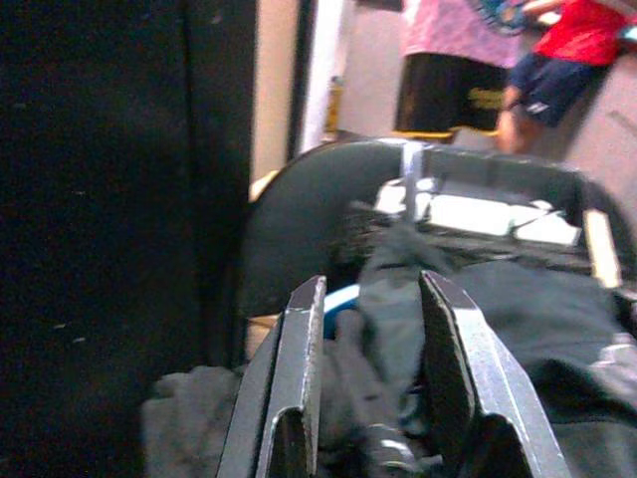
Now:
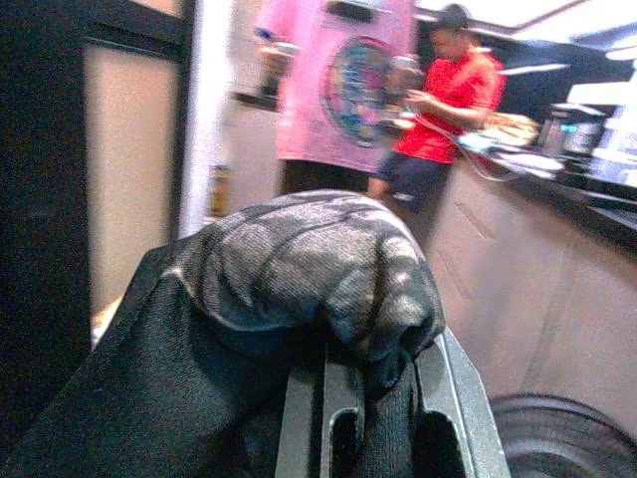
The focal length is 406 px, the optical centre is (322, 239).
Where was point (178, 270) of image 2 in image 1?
moved
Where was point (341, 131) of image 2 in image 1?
[479, 16]
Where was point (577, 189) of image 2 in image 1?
out of view
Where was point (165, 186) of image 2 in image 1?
[289, 79]
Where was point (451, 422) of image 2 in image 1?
on the gripper
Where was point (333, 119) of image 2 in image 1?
[471, 1]
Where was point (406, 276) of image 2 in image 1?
moved
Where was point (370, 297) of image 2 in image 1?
moved
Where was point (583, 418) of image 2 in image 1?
out of view
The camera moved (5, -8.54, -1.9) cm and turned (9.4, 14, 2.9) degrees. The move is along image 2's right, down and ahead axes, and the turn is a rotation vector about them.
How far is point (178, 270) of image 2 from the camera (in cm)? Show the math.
Match in image 1: it moved, so can't triangulate
Depth by eye ~ 8.8 cm
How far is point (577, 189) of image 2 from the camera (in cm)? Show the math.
Match in image 1: out of view, so can't triangulate
Depth by eye ~ 90.2 cm
